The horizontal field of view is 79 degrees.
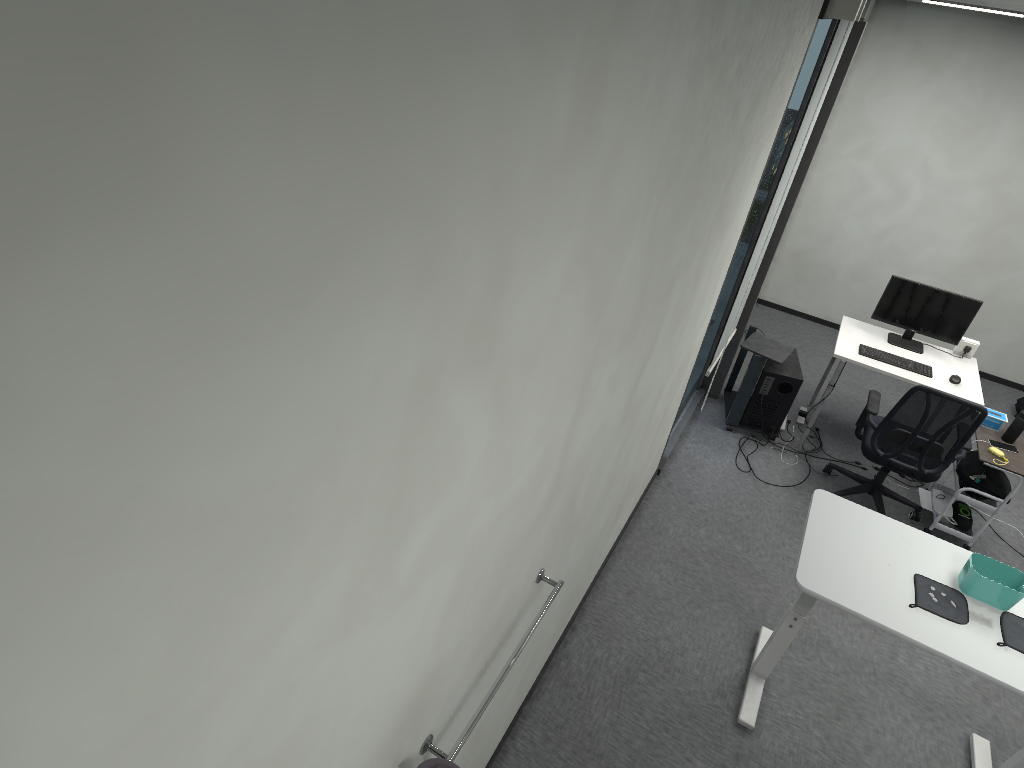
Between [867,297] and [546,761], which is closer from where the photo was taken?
[546,761]

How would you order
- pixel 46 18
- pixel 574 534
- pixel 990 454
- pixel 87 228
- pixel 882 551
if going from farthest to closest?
pixel 990 454 > pixel 882 551 > pixel 574 534 > pixel 87 228 > pixel 46 18

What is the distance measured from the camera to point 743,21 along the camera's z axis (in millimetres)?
1452

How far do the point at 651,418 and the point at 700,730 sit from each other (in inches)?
53.12

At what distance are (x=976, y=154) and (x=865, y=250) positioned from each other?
105.7 centimetres

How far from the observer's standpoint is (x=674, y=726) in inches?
104.47

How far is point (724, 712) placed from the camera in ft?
8.969

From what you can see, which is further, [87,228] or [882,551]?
[882,551]

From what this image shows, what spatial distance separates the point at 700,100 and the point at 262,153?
1.227m

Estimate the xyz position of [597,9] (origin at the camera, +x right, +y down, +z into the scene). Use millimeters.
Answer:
(107, -467, 771)

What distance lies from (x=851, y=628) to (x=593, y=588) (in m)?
1.347

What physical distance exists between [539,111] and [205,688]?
0.714 meters

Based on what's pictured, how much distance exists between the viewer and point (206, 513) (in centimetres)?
50.3

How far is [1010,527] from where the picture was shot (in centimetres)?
400.5

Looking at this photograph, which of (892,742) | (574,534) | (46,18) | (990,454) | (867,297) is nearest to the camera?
(46,18)

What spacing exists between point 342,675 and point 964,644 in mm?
2167

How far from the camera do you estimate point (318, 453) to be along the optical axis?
23.99 inches

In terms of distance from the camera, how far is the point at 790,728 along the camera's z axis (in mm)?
2713

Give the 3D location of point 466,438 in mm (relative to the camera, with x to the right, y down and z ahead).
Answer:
(-69, 82, 933)

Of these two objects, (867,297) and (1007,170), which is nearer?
(1007,170)

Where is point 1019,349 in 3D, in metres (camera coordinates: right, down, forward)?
(4.452, -0.303, 5.429)

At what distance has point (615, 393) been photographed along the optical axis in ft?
5.945

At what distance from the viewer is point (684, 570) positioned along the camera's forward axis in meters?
3.361
